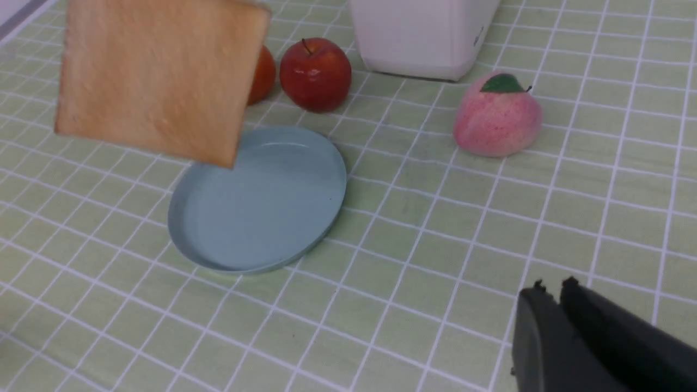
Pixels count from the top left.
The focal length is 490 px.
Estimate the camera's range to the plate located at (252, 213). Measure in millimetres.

I'd estimate 509 mm.

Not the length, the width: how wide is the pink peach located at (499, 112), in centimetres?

Approximately 7.4 cm.

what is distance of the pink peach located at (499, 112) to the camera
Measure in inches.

Looks like 17.1 in.

